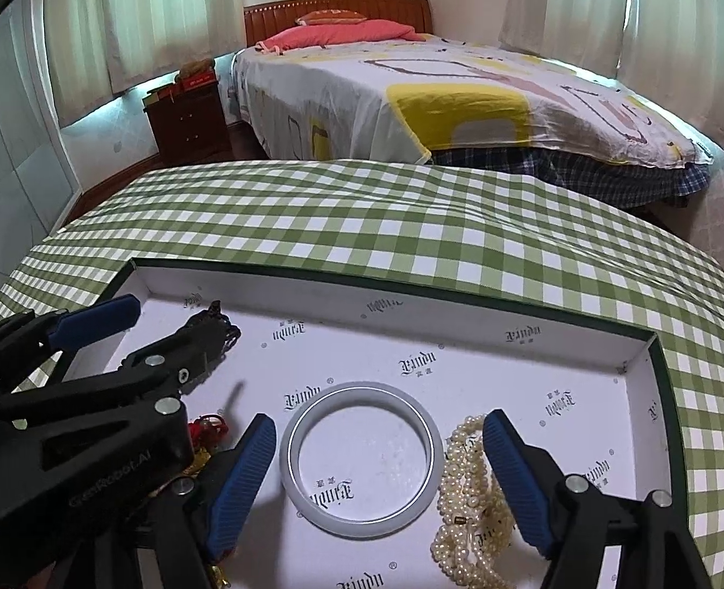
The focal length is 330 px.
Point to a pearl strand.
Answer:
[469,513]

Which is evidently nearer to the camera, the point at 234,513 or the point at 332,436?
the point at 234,513

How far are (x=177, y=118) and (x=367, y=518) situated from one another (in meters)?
2.119

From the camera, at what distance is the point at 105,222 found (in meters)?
0.321

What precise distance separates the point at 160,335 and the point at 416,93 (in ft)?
1.177

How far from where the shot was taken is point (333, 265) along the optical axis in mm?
219

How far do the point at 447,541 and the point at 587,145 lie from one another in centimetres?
64.1

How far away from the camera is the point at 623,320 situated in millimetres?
170

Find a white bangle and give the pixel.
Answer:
[359,462]

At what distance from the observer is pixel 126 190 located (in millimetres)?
434

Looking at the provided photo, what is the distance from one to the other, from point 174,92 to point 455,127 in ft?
6.161

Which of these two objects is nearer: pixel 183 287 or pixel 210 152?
pixel 183 287

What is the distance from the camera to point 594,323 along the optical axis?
0.134 meters

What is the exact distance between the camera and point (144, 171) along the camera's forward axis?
1827 mm

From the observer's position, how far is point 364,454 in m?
0.132

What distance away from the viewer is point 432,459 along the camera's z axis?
127 mm

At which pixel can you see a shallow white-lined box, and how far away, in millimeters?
(496,314), 148 millimeters

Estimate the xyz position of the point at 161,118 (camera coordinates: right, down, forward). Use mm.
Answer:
(-1166, -1063, 1466)

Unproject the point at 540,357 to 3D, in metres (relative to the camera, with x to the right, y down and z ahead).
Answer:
(0.095, 0.032, 0.155)

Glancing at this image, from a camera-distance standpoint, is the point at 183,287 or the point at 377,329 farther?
the point at 183,287
